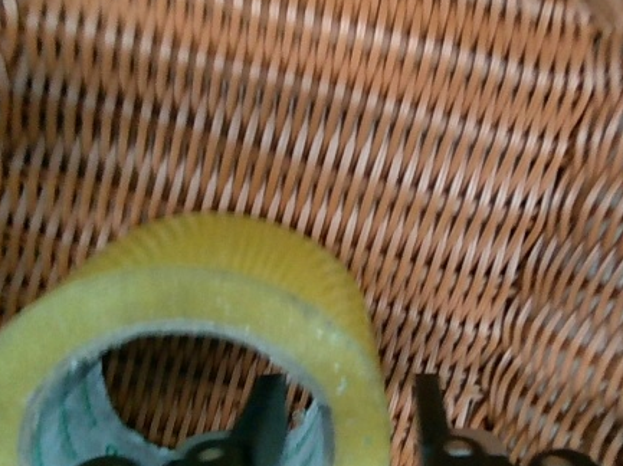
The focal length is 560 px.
Is the tape at (242, 279) leftward or rightward of the gripper? left
Is the basket at (533, 84) leftward or rightward of the gripper? right
